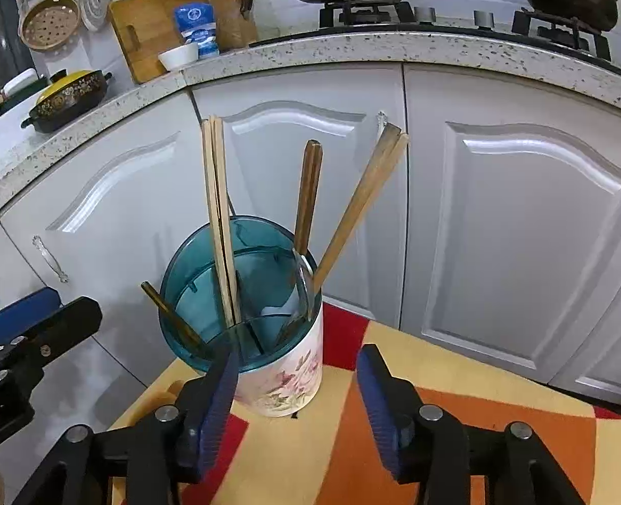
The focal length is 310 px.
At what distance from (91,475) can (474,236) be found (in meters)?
0.558

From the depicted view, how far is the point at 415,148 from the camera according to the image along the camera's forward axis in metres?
0.448

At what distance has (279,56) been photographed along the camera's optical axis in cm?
42.1

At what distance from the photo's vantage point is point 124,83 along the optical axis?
0.713 metres

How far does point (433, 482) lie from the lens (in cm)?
4.9

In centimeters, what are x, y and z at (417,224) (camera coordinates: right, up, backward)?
(19.1, 5.1, -54.0)

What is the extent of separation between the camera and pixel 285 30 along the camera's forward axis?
914 mm

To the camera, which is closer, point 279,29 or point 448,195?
point 448,195

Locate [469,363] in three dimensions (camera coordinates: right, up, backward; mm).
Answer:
(154, -103, -261)

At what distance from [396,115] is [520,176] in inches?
8.06

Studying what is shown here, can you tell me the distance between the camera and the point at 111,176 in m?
0.485

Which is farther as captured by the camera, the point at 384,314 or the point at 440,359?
the point at 384,314

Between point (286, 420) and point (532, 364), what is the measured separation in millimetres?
650

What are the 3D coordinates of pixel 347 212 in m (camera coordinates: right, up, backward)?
(0.020, 0.021, -0.165)

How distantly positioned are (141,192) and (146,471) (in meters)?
0.610

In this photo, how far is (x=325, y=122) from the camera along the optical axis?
497 millimetres

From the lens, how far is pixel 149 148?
0.543 m

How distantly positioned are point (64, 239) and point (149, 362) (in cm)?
36.6

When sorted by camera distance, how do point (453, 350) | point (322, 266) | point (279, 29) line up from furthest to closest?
point (279, 29), point (453, 350), point (322, 266)

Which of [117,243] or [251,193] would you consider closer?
[117,243]

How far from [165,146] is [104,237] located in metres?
0.222

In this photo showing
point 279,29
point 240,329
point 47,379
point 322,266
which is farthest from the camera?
point 279,29

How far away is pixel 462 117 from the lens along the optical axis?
37.4cm
